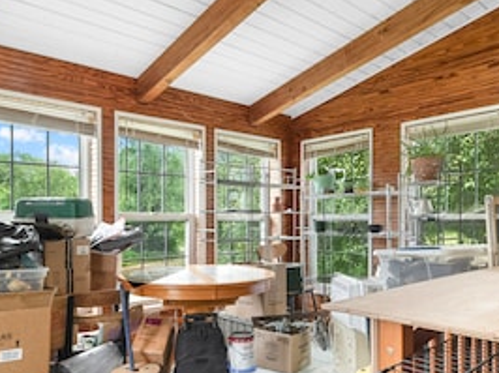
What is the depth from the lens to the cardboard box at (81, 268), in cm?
272.5
